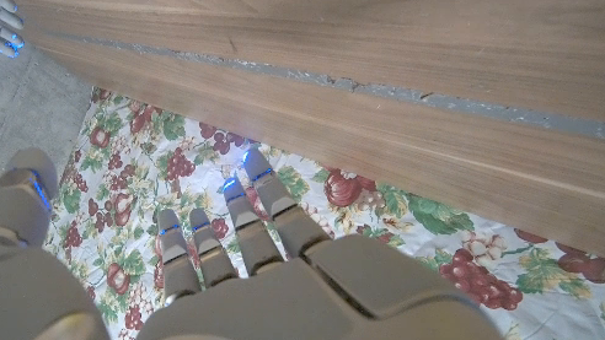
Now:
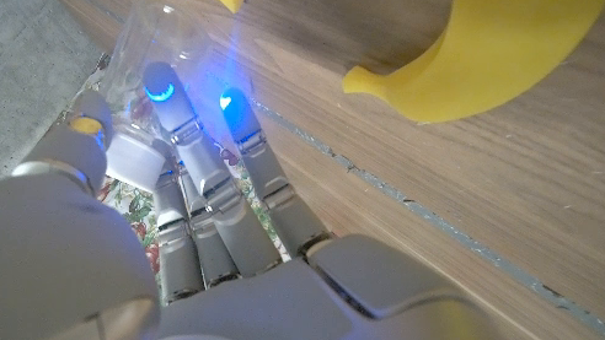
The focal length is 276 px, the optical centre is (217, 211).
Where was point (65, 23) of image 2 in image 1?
[53, 71]
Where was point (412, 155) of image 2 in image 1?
[414, 36]
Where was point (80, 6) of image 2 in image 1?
[60, 47]
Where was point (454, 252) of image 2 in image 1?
[493, 134]
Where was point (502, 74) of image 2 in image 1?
out of view
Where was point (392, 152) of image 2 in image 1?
[392, 45]
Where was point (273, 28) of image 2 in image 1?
out of view
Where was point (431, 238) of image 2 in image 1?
[462, 130]
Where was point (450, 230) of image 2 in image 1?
[481, 108]
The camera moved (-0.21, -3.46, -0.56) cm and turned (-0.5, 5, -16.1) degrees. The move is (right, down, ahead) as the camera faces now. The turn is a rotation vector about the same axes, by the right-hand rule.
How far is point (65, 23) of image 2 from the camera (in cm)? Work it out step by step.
Same point in image 1: (53, 71)
Lens distortion: small, but non-square pixels can throw off triangulation
Estimated depth ≈ 81.8 cm
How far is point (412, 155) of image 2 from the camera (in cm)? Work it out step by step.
Same point in image 1: (414, 36)
Lens distortion: small, but non-square pixels can throw off triangulation
Estimated depth ≈ 20.9 cm
